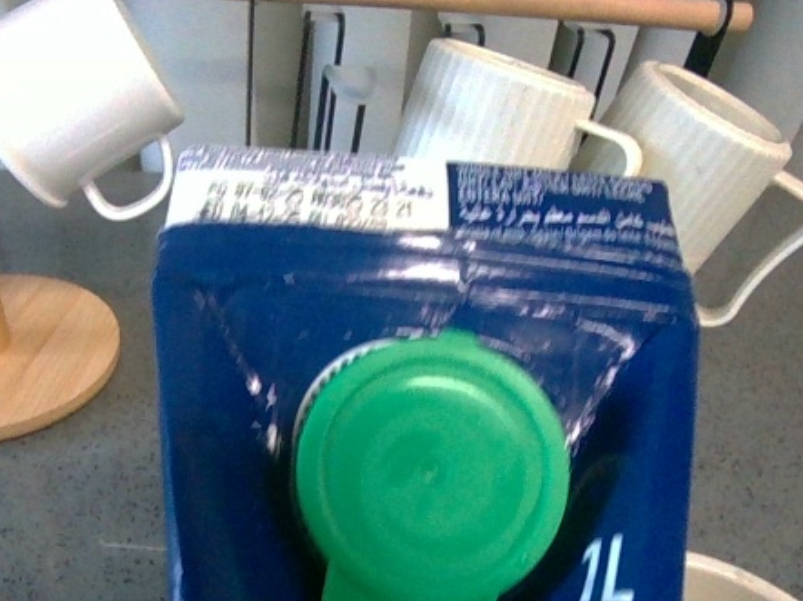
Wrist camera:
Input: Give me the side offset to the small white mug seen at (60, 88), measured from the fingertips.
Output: left: 0.11m
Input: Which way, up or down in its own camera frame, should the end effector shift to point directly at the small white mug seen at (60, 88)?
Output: up
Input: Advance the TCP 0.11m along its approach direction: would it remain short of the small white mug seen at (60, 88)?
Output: yes
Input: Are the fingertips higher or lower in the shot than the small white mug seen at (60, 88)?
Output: lower
